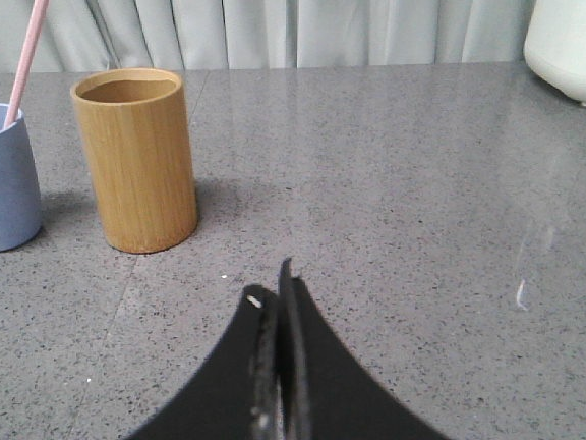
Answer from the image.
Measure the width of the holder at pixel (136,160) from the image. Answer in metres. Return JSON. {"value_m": 0.08}
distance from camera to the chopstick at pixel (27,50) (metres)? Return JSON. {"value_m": 0.36}
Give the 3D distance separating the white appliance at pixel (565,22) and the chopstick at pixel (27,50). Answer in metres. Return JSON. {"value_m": 0.59}
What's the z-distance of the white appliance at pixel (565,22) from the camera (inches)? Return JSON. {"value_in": 24}
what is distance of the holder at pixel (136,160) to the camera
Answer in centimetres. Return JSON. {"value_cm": 37}
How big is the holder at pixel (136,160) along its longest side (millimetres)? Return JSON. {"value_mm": 149}
